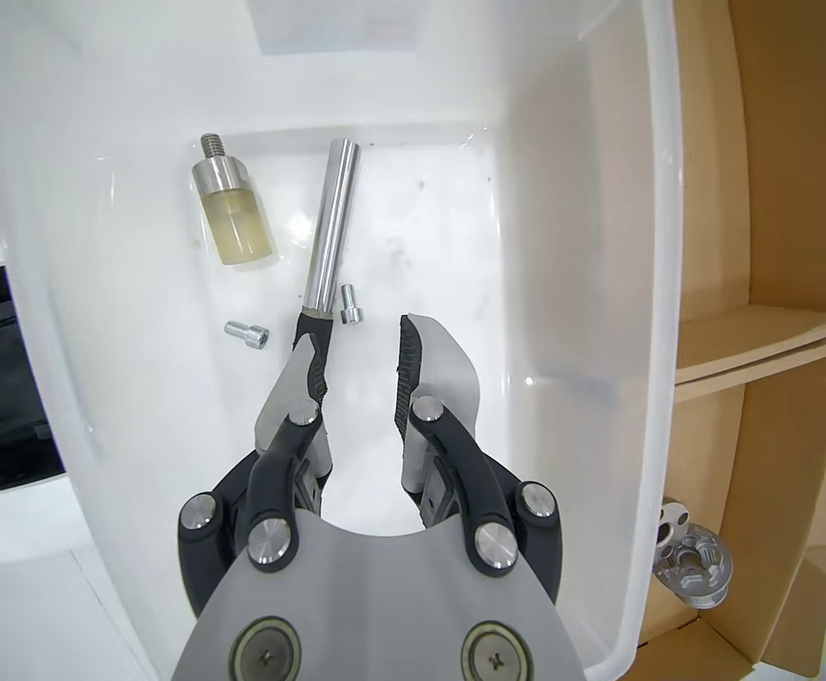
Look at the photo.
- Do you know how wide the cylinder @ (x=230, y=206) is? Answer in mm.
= 24
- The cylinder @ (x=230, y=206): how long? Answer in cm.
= 6.5
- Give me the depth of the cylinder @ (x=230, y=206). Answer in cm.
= 14.4
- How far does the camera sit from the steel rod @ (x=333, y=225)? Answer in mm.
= 166
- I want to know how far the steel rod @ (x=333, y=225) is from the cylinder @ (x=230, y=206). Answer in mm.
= 49
